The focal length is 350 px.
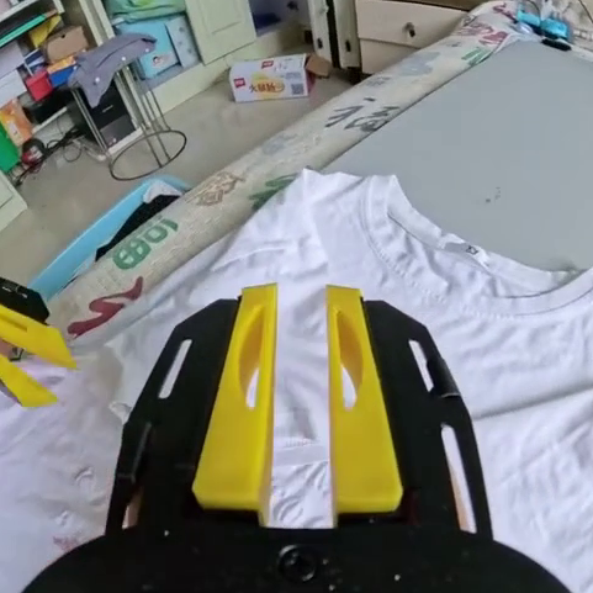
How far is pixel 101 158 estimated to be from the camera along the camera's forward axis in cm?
149.1

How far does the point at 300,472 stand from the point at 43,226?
1.628 meters

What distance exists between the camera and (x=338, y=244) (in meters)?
0.312

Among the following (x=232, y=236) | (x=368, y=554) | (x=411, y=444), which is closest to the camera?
(x=368, y=554)

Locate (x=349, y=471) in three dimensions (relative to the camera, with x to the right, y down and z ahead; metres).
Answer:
(0.010, 0.034, 0.063)

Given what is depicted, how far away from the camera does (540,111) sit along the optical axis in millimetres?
427

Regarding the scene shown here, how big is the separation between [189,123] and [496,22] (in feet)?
4.480

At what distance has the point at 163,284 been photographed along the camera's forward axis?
0.313 metres

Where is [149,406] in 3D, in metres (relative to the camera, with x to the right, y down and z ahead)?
(-0.035, 0.026, 0.076)

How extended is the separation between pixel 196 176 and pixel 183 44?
3.354 feet

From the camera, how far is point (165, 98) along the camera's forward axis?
63.64 inches

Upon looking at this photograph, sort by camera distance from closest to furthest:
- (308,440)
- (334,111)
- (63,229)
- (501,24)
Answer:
(308,440), (334,111), (501,24), (63,229)

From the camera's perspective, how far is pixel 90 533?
0.192m

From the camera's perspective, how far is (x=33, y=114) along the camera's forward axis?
1428 millimetres

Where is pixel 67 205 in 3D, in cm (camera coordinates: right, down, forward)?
(-103.4, -41.2, 134.5)

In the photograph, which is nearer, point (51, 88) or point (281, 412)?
point (281, 412)

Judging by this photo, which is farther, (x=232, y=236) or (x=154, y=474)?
(x=232, y=236)

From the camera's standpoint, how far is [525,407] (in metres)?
0.205

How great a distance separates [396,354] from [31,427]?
0.322 m

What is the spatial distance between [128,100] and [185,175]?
25.78 inches

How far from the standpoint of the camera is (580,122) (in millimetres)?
403

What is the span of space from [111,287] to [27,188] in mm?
1904
